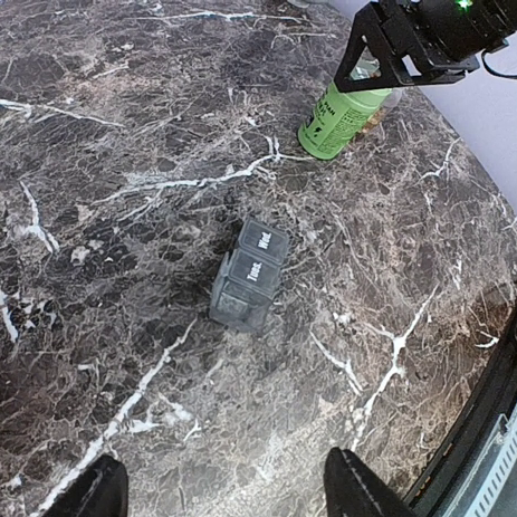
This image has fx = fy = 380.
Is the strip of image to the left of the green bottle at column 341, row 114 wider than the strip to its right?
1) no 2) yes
2)
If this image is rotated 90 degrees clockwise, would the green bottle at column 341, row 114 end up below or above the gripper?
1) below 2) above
1)
